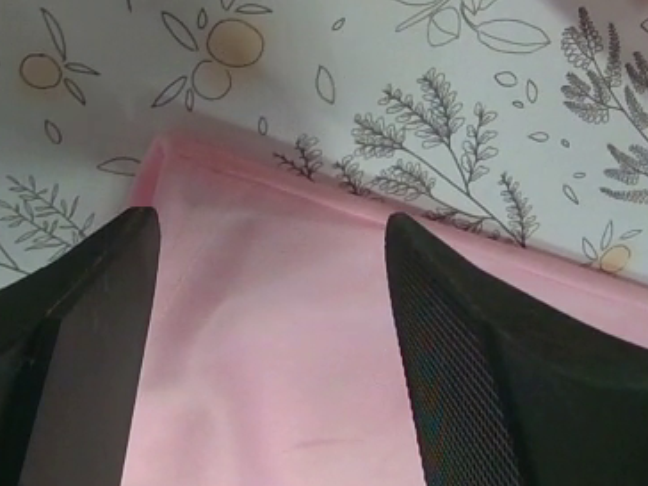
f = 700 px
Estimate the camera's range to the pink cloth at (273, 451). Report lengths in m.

~0.218 m

